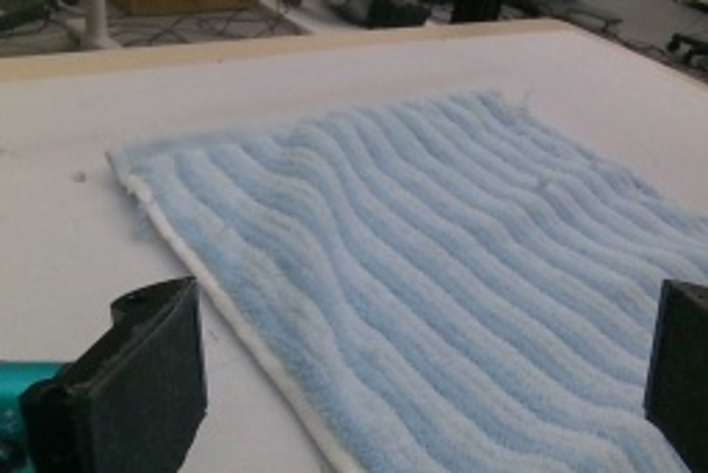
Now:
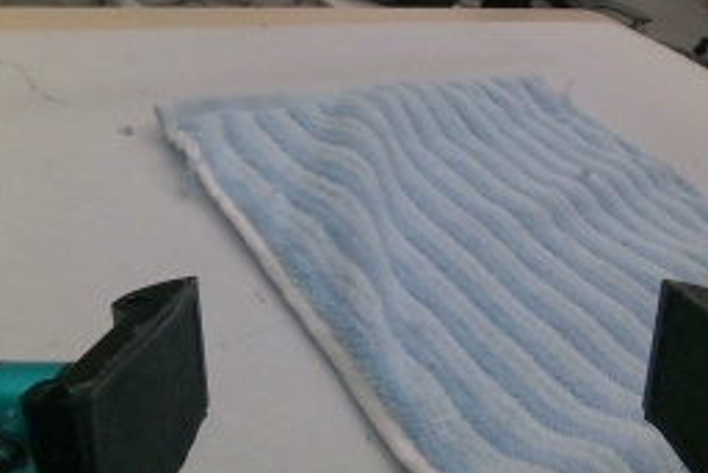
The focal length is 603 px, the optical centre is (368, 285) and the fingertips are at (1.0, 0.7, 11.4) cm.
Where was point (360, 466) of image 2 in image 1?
out of view
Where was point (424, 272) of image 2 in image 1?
[379, 297]
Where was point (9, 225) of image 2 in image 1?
out of view
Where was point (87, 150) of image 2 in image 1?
[38, 200]
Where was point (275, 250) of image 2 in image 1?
[226, 287]
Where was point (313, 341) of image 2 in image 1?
[266, 376]
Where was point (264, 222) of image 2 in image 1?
[216, 260]
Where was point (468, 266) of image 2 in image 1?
[424, 288]
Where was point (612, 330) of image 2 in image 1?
[570, 341]
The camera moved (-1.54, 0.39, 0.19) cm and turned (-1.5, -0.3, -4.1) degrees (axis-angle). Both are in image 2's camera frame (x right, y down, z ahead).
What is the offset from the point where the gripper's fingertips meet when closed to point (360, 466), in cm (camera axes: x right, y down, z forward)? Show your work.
In image 1: out of view, so can't triangulate
Depth by eye ≈ 15.4 cm
Right of the camera = (x - centre x) · depth / focal length = (360 - 368) · 15.4 / 603 = -0.2 cm
Down from the camera = (y - centre y) · depth / focal length = (466 - 285) · 15.4 / 603 = 4.6 cm
From the fingertips = (right, down, depth) - fingertips = (-0.2, 4.6, 15.4) - (1.0, 0.7, 11.4) = (-1.2, 3.9, 4.0) cm
Would the fingertips close on that exact spot? no
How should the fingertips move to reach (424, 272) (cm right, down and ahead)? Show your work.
In image 1: (379, 297)
Lens distortion: small
Corrected for the turn = (379, 297) rotated by (1.5, 0.3, 4.1) degrees = (382, 282)
Parallax in x = 382 - 424 = -42 px
Pixels from centre = 382 - 368 = 14 px
Depth = (focal length · move right - pixels from centre · move ahead) / parallax = (603 · (-1.54) - 14 · 0.19) / (-42) = (-928.62 - 2.66) / (-42) = -931.28 / (-42) = 22.2 cm
Right of the camera = (x - centre x) · depth / focal length = (424 - 368) · 22.2 / 603 = 2.1 cm
Down from the camera = (y - centre y) · depth / focal length = (272 - 285) · 22.2 / 603 = -0.5 cm
From the fingertips = (right, down, depth) - fingertips = (2.1, -0.5, 22.2) - (1.0, 0.7, 11.4) = (1.1, -1.2, 10.8) cm
Would the fingertips close on that exact spot? no
